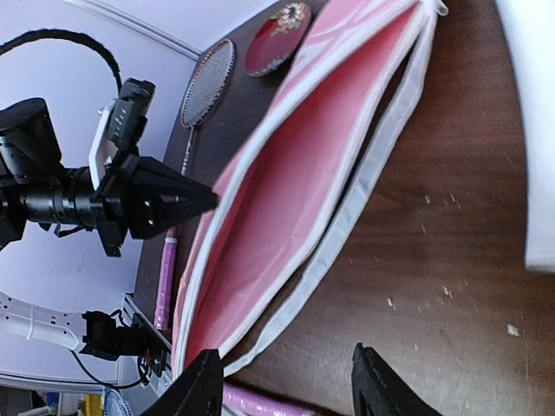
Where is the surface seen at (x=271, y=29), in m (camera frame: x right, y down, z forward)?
(-0.018, -0.319, 0.464)

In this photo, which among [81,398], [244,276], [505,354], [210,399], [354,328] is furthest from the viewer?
[81,398]

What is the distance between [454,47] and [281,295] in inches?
12.43

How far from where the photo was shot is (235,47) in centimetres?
58.6

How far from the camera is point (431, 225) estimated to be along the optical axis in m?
0.214

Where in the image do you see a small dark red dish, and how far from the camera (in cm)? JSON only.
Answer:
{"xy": [277, 26], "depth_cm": 45.3}

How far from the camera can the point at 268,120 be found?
222mm

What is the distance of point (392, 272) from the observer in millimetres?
228

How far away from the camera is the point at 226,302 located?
368 mm

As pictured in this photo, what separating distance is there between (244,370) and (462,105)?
0.368 metres

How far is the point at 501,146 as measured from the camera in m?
0.182

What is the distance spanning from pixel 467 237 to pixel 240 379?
0.299 metres

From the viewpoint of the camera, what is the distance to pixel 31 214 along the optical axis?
21.8 centimetres

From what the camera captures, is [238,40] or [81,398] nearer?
[238,40]

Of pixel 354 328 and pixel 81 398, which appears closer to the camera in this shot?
pixel 354 328

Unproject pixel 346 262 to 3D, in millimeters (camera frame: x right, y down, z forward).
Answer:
(60, 51, 264)

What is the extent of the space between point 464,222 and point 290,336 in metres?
0.201

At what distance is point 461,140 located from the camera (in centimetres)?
20.8
